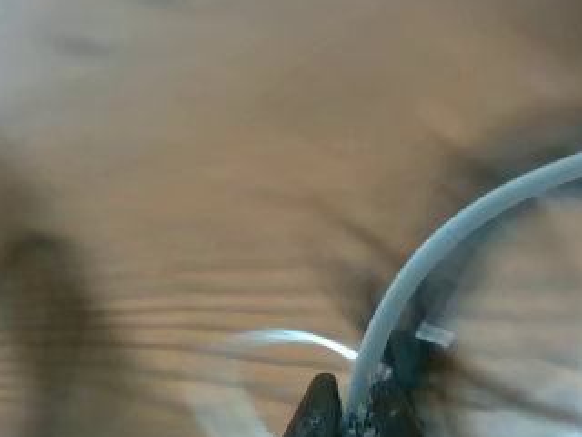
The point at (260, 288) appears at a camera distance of 11.4 in.
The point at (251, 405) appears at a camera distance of 11.6 in.
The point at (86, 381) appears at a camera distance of 14.9 in.
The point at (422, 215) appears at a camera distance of 9.4 in.
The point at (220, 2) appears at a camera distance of 12.1 in.
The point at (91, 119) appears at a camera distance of 14.7 in.
